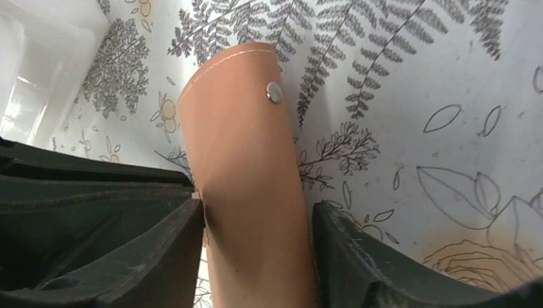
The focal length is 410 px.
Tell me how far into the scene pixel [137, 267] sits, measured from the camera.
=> 0.083 m
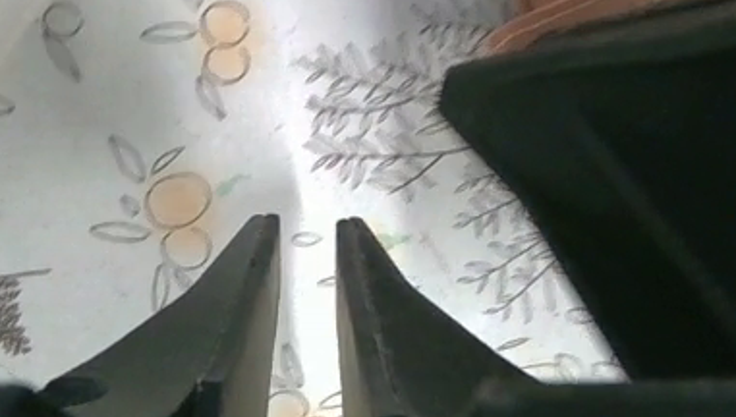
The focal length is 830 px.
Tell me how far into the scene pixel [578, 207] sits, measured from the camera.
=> 0.141 m
